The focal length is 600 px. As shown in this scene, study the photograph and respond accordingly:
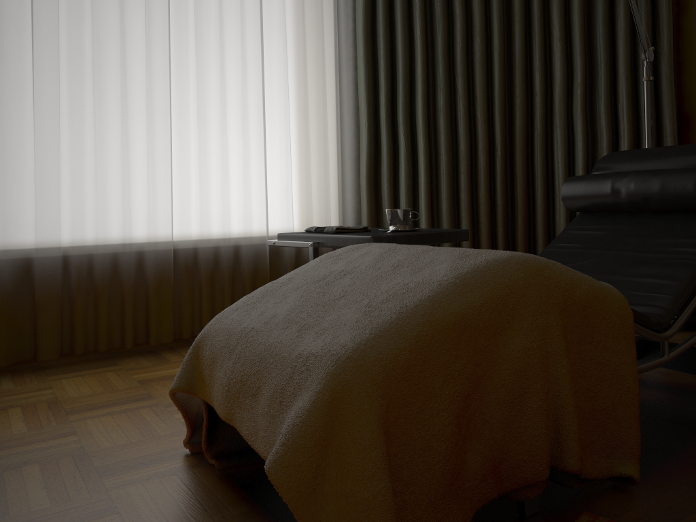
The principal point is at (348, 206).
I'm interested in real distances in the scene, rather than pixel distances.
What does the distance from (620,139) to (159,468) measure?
2438mm

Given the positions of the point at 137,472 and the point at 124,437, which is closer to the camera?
the point at 137,472

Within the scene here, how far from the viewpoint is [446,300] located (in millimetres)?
1086

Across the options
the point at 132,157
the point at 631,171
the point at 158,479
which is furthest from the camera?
the point at 132,157

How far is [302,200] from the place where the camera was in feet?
9.92

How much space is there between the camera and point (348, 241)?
196cm

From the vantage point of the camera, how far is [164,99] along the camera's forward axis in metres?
2.63

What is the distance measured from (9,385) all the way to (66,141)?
3.15 ft

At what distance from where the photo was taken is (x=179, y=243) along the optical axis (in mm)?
2692

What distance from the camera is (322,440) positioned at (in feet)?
3.08

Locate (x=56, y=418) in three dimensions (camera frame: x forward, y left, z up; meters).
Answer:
(1.80, 0.87, -0.63)

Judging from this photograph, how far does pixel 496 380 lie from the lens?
1.12 m

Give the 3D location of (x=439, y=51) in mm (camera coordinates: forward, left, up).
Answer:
(3002, -457, 778)

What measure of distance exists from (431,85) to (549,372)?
2.12m

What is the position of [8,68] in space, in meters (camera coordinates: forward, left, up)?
(2.32, 1.31, 0.54)

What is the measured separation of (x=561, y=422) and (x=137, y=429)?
1.15 metres

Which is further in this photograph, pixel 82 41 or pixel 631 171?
pixel 82 41

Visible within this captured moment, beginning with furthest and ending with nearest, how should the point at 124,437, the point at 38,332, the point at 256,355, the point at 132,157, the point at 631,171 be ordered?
the point at 132,157 > the point at 38,332 > the point at 631,171 > the point at 124,437 > the point at 256,355

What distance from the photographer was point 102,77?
8.21 feet

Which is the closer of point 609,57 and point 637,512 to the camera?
point 637,512

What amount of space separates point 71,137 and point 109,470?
1466mm

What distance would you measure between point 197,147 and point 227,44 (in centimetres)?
52

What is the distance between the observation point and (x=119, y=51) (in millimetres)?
2537
